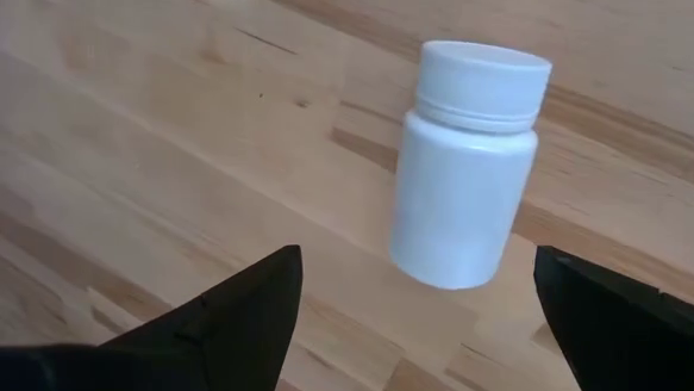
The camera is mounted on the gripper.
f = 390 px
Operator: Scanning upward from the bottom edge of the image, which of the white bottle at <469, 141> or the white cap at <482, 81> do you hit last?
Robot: The white cap.
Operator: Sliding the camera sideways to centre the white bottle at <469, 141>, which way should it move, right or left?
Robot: Right.
